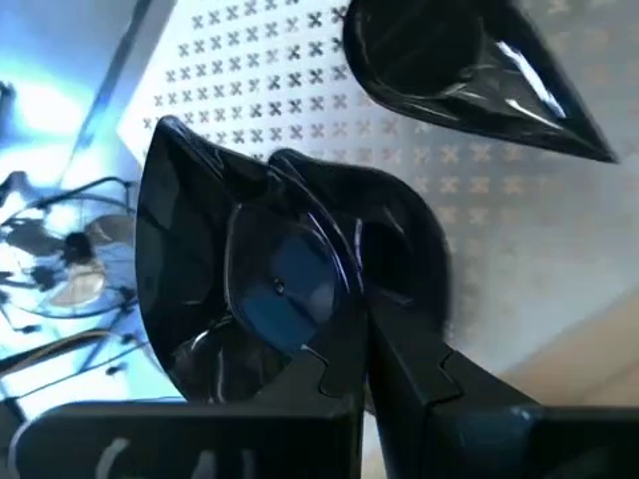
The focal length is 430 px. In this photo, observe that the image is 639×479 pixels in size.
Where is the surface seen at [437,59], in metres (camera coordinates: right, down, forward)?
(0.039, -0.059, 0.141)

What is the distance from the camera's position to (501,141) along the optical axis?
14.6 cm

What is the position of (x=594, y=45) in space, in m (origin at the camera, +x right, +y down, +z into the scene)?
(0.083, -0.058, 0.126)

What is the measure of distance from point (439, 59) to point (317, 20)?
0.06 m

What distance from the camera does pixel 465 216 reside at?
0.16 m

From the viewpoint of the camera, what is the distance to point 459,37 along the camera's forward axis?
0.14 meters

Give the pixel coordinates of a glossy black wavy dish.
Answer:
(248, 278)

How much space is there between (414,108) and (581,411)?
126 millimetres

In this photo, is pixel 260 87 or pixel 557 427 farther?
pixel 260 87

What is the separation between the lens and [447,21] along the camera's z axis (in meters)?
0.14

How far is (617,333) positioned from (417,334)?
0.26 m

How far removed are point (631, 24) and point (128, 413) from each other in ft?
0.51

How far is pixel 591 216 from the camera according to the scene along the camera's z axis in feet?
0.44

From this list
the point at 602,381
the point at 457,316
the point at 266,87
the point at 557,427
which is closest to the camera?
the point at 557,427

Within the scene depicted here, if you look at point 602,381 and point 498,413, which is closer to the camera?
point 498,413

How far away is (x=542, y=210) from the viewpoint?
14.1 centimetres

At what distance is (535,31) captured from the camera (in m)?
0.13

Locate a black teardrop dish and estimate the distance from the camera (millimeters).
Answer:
[462, 67], 137 millimeters

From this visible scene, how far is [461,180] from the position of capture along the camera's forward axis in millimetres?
155
